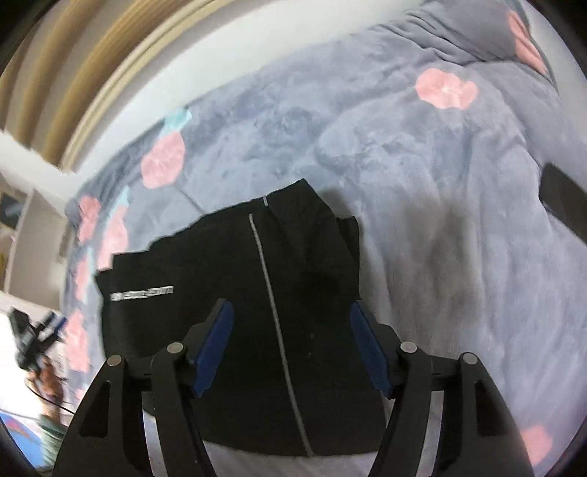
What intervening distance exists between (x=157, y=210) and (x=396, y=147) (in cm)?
51.5

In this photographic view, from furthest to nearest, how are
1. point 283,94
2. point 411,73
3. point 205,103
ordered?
1. point 205,103
2. point 283,94
3. point 411,73

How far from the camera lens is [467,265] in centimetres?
18.8

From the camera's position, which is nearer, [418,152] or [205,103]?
[418,152]

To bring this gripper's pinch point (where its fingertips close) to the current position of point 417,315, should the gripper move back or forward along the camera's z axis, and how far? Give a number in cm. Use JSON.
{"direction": "forward", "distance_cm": 7.6}

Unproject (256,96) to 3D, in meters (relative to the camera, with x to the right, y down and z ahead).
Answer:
(-0.074, -0.302, 0.381)

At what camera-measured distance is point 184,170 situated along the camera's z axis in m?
0.454

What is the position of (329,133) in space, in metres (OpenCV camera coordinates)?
(0.055, -0.168, 0.308)

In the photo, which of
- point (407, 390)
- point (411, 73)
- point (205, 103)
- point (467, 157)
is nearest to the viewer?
point (407, 390)

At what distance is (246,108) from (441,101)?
0.361 meters

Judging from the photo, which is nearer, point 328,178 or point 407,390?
point 407,390

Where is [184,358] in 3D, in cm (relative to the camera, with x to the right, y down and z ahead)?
(-3.9, 4.2, 6.8)

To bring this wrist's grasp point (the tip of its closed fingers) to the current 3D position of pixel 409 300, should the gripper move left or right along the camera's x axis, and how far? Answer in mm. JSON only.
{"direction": "right", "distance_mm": 125}

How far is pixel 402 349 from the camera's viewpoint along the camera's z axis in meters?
0.070

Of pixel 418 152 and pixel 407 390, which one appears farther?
pixel 418 152

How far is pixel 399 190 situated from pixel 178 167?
1.569 feet

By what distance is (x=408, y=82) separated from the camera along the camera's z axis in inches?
10.41

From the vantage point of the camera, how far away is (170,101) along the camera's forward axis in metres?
0.518

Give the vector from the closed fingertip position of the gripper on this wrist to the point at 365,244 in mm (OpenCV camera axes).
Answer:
(84, -38, 124)

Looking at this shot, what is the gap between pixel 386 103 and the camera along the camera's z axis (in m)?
0.278

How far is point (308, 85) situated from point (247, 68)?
279 mm

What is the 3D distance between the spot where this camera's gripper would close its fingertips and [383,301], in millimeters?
139

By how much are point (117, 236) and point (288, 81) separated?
0.643 m

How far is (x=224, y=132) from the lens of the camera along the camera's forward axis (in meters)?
0.414

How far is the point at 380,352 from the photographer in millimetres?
74

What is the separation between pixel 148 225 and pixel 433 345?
60.5 cm

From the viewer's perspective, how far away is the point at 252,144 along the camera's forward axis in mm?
369
